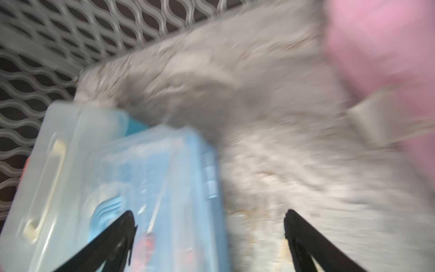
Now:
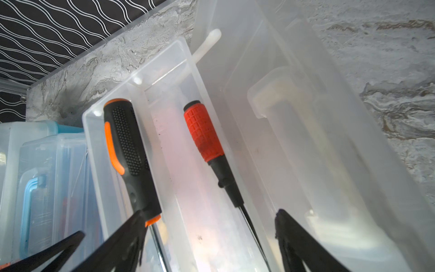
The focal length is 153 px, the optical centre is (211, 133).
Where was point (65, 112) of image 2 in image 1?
[124, 102]
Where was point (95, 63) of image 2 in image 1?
[172, 52]
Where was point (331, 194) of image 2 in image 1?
out of view
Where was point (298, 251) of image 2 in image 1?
on the gripper
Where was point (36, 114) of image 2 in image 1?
[87, 99]
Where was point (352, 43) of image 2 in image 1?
out of view
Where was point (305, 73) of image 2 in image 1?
out of view
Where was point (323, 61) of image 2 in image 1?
out of view
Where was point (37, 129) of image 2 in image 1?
[105, 118]
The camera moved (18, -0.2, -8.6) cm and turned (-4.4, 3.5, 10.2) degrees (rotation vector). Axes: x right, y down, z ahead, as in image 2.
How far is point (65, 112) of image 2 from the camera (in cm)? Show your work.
In image 1: (124, 102)
Lens distortion: small
Without the rotation = (124, 102) rotated by (4.4, -3.5, -10.2) degrees = (104, 106)
Disparity in x = 104 - 65 = 39 px
Pixels from centre = 104 - 211 = -107 px
Depth = (focal length · move right - pixels from centre · move ahead) / disparity = (153 · 18 - (-107) · (-8.6)) / 39 = (2754 - 920.2) / 39 = 1833.8 / 39 = 47.0 cm
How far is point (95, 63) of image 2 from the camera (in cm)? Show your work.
In image 1: (172, 52)
Lens distortion: small, but non-square pixels can throw off triangulation
Depth by eye ≈ 43.0 cm
